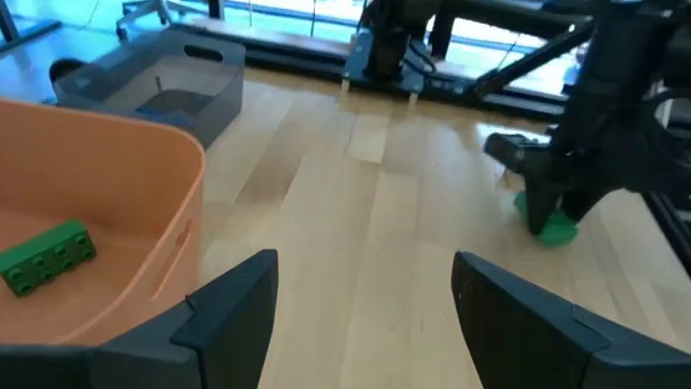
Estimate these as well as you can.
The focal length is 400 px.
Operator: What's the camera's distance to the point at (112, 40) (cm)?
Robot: Estimated at 262.5cm.
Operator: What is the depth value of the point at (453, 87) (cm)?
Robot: The camera is 64.3cm from the point at (453, 87).
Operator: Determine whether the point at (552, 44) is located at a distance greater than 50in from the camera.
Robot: No.
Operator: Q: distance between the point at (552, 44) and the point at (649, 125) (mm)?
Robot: About 281mm, straight-line.
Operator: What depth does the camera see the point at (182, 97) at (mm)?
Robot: The camera is 559mm from the point at (182, 97).
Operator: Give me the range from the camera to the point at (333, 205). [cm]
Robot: About 43.9cm.
